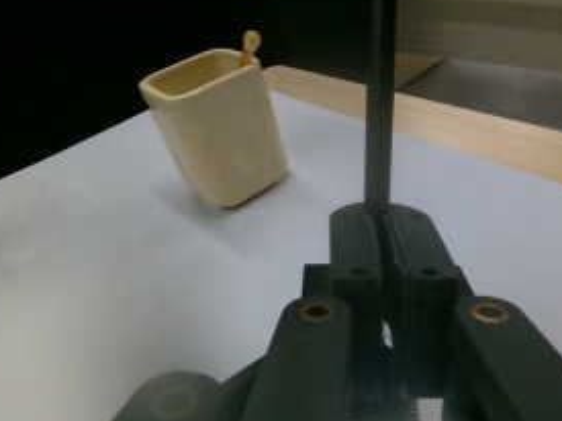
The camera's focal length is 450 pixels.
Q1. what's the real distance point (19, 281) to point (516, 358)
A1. It comes to 42.2cm.

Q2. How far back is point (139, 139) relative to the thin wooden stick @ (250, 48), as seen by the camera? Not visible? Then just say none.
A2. Approximately 23.1cm.

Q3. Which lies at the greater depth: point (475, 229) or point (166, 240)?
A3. Point (166, 240) is the more distant one.

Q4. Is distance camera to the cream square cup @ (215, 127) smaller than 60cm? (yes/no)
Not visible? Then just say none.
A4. yes

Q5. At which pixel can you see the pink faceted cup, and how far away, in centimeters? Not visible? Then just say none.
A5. none

